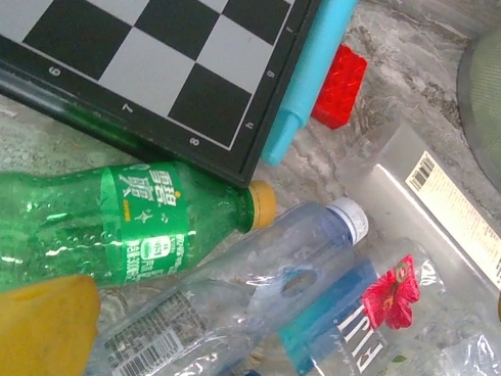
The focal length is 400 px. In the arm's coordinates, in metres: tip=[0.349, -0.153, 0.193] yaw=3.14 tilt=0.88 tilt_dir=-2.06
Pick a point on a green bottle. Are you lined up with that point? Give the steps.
Green bottle: at (121, 224)
Going straight down, the gripper lands at: (164, 282)
Gap right in the image ≈ -0.029 m
Gap up in the image ≈ 0.026 m
Image right, in the arm's axes = (cos(yaw), sin(yaw)) = (cos(3.14), sin(3.14)) = (-1.000, 0.002)
Image up, in the arm's axes = (-sin(yaw), cos(yaw)) = (-0.002, -1.000)
Move = gap right × image right + gap up × image up = -0.029 × (-1.000, 0.002) + 0.026 × (-0.002, -1.000) = (0.029, -0.026) m
Goal = tip + move = (0.349, -0.153) + (0.029, -0.026) = (0.378, -0.179) m
Distance to move = √(0.029² + (-0.026)²) = 0.039 m
Lined up (within 0.02 m)? 0.039 ≥ 0.02, so no
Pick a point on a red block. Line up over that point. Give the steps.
Red block: at (332, 109)
Going straight down, the gripper lands at: (164, 282)
Gap right in the image ≈ 0.116 m
Gap up in the image ≈ 0.125 m
Image right, in the arm's axes = (cos(yaw), sin(yaw)) = (cos(3.14), sin(3.14)) = (-1.000, 0.002)
Image up, in the arm's axes = (-sin(yaw), cos(yaw)) = (-0.002, -1.000)
Move = gap right × image right + gap up × image up = 0.116 × (-1.000, 0.002) + 0.125 × (-0.002, -1.000) = (-0.116, -0.125) m
Goal = tip + move = (0.349, -0.153) + (-0.116, -0.125) = (0.233, -0.278) m
Distance to move = √((-0.116)² + (-0.125)²) = 0.171 m
Lined up before the move (within 0.02 m)? 0.171 ≥ 0.02, so no
